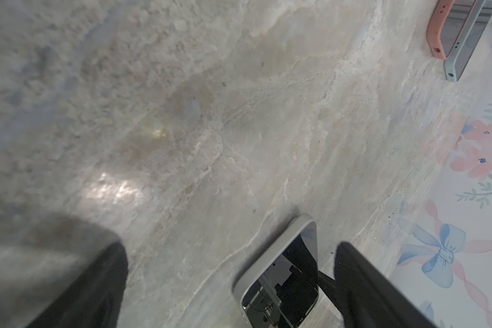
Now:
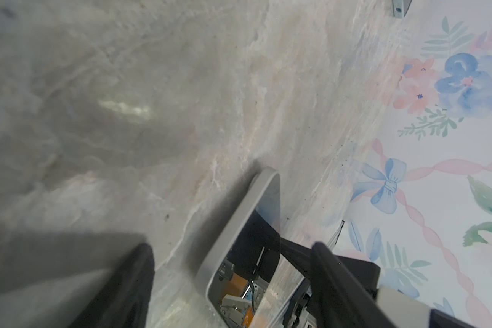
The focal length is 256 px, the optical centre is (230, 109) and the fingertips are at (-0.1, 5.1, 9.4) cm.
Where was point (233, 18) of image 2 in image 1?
[313, 84]
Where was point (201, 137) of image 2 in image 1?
[282, 160]
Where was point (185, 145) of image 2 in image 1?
[273, 163]
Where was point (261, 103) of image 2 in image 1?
[322, 143]
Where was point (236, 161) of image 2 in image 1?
[300, 183]
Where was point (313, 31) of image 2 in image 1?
[367, 92]
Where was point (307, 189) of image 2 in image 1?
[351, 230]
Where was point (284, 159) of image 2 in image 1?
[334, 193]
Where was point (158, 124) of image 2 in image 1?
[263, 146]
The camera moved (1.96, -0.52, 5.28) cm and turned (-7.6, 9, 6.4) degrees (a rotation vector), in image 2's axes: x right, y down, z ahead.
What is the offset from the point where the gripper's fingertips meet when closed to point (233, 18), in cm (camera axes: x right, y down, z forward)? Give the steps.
Match in image 1: (313, 84)
Lens distortion: small
Without the rotation = (313, 84) rotated by (7.6, -9, -6.4) degrees = (267, 44)
Parallax in x = 267 − 233 = 34 px
Pixels from centre = 267 − 230 = 37 px
Depth = (focal length × move right − pixels from centre × move ahead) ÷ parallax = (256 × 1.96 − 37 × 5.28) ÷ 34 = (501.76 − 195.36) ÷ 34 = 306.4 ÷ 34 = 9.0 cm
Right of the camera ≈ 0.1 cm
Down from the camera ≈ -3.0 cm
From the fingertips = (right, down, depth) − fingertips = (0.1, -3.0, 9.0) − (-0.1, 5.1, 9.4) = (0.2, -8.1, -0.4) cm
Between the fingers? no
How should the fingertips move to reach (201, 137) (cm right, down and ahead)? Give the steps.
Match in image 1: (282, 160)
Lens distortion: small
Without the rotation = (282, 160) rotated by (7.6, -9, -6.4) degrees = (244, 121)
Parallax in x = 244 − 201 = 43 px
Pixels from centre = 244 − 230 = 14 px
Depth = (focal length × move right − pixels from centre × move ahead) ÷ parallax = (256 × 1.96 − 14 × 5.28) ÷ 43 = (501.76 − 73.92) ÷ 43 = 427.84 ÷ 43 = 9.9 cm
Right of the camera = (x − centre x) × depth ÷ focal length = (201 − 230) × 9.9 ÷ 256 = -1.1 cm
Down from the camera = (y − centre y) × depth ÷ focal length = (137 − 109) × 9.9 ÷ 256 = 1.1 cm
From the fingertips = (right, down, depth) − fingertips = (-1.1, 1.1, 9.9) − (-0.1, 5.1, 9.4) = (-1.0, -4.0, 0.5) cm
Between the fingers? no
